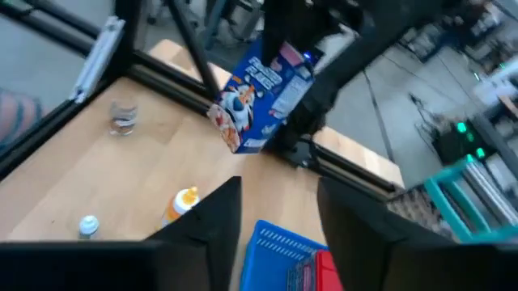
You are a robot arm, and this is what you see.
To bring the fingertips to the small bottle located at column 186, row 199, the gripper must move 93mm left, 109mm down and 163mm forward.
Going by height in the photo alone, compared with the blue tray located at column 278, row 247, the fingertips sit higher.
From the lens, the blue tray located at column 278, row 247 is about 413mm away.
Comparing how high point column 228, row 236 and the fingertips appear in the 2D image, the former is lower.
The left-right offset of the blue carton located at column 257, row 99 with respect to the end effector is 11mm left.
